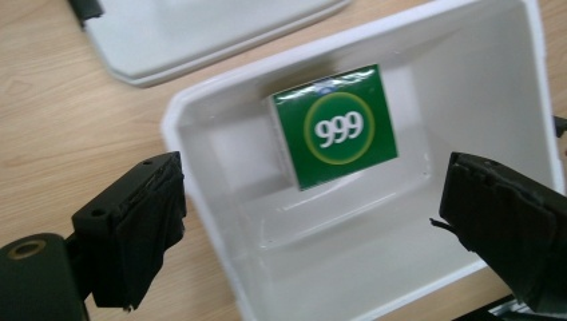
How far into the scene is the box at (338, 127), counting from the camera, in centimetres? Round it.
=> Roughly 22 cm.
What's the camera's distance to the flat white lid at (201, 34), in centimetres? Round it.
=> Approximately 25 cm.
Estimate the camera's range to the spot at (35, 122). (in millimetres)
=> 253 mm from the camera.
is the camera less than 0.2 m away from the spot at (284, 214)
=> no
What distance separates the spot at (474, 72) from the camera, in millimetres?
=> That's 257 mm.
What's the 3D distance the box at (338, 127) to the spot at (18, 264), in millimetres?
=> Roughly 193 mm.
